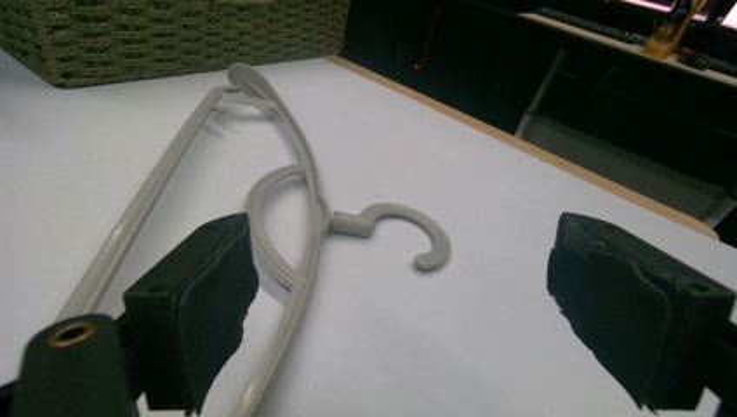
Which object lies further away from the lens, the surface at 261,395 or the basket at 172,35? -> The basket at 172,35 is deeper.
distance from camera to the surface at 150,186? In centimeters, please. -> The surface at 150,186 sits about 23.5 centimeters away.
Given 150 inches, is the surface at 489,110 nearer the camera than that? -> yes
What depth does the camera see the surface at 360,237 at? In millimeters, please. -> About 249 millimeters.
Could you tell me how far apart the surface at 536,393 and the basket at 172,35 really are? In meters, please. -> That's roughly 0.411 meters.
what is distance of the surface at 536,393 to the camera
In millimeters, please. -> The depth is 186 millimeters.
